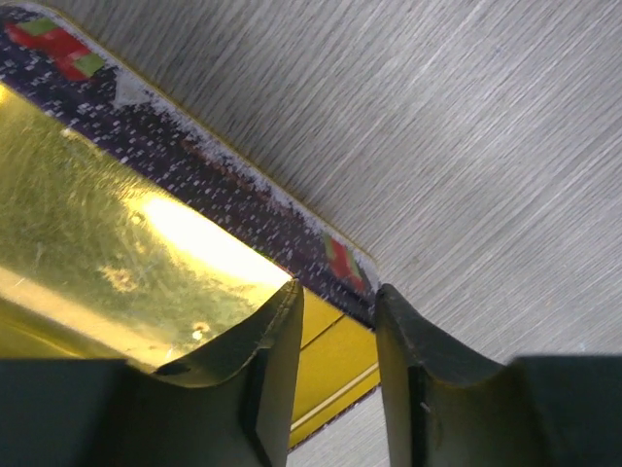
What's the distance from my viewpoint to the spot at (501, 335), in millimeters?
That's 232 millimeters.
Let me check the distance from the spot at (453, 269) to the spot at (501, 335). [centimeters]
Best guess: 6.4 centimeters.
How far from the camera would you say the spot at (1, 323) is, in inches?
Roughly 7.9 inches from the viewpoint.
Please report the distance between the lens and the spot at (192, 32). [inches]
Approximately 5.5 inches.
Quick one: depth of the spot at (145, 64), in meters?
0.144 meters or so.
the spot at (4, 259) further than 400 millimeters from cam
nope
